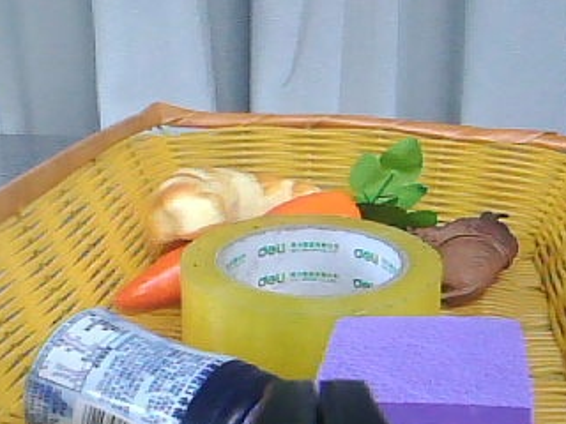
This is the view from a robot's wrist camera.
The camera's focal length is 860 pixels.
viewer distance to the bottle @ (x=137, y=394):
10.7 in
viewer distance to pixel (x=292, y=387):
4.3 in
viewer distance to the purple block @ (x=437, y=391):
9.0 in
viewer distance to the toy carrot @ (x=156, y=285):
16.7 in
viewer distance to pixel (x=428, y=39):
28.1 in
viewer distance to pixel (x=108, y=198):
16.9 in
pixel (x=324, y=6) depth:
27.4 in
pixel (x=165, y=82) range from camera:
29.3 in
